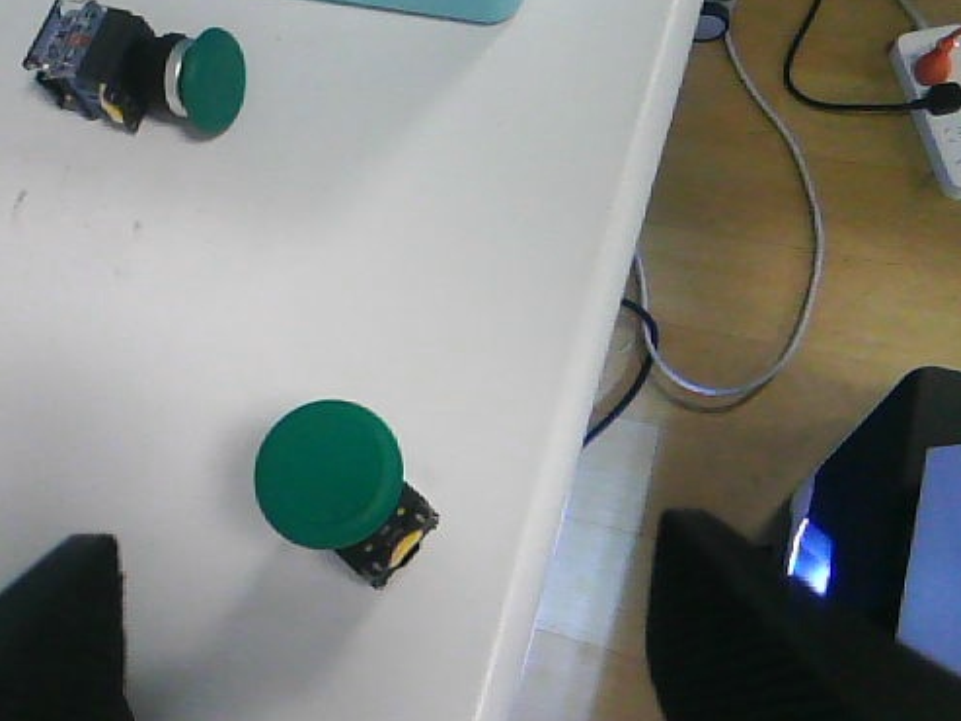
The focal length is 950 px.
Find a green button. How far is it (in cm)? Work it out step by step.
Pixel: (328, 460)
Opposite edges: (329, 400), (329, 548)
Apparent span = 548 - 400 = 148 px
Actual span ≈ 3.7 cm
Depth = focal length · actual span / apparent span = 950 · 3.7 / 148 = 23.8 cm
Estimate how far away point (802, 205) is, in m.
1.14
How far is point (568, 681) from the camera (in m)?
1.02
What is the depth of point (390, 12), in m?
0.38
